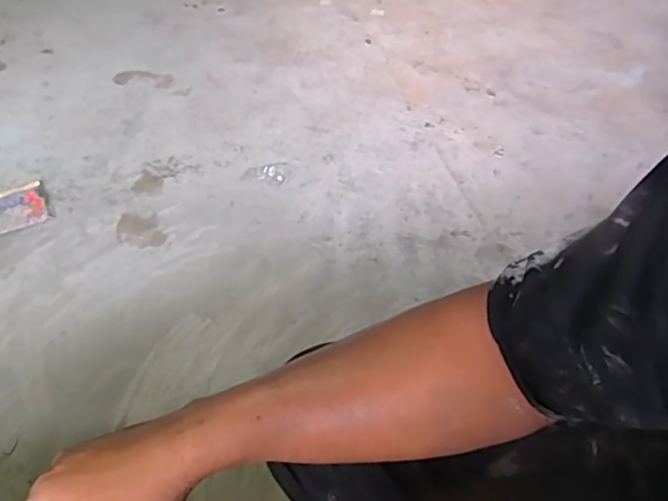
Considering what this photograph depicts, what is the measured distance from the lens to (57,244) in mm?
1168

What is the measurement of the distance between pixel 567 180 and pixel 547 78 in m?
0.432

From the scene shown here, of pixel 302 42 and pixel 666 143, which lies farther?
pixel 302 42

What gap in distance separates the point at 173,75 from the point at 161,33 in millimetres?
293

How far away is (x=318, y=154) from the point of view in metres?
1.366

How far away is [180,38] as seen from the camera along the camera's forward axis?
1.823 m

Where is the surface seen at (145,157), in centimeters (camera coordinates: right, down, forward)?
(-46.1, -22.8, 138.1)

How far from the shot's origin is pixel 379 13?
1.887m

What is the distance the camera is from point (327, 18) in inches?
73.06

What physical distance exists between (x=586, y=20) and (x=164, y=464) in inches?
71.45

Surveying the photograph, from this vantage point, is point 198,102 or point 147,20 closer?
point 198,102

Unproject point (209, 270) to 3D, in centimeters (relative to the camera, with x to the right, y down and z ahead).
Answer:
(-24.5, 4.0, 111.4)

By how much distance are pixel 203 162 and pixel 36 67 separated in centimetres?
76.3

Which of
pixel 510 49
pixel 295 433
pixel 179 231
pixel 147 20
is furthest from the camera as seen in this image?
pixel 147 20

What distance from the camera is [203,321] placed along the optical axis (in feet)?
3.363

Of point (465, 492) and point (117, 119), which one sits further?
point (117, 119)

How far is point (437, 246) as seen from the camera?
1152 millimetres

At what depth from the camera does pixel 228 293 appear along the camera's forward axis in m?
1.075

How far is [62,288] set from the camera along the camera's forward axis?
108.8cm

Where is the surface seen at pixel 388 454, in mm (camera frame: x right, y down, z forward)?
(36, 135, 385)

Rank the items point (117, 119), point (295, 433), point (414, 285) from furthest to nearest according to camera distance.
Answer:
point (117, 119) > point (414, 285) > point (295, 433)

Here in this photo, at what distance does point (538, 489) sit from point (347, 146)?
3.530 feet

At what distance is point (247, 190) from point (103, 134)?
0.465m
